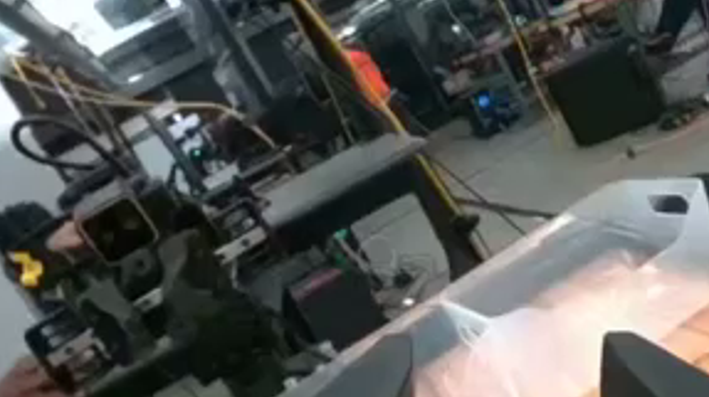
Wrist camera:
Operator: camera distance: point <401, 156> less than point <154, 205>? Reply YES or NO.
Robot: NO
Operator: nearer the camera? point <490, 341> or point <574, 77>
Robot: point <490, 341>
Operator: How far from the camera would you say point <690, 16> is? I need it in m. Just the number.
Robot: 4.68
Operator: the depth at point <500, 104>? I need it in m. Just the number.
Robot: 5.48
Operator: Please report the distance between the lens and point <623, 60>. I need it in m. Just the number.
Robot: 4.43
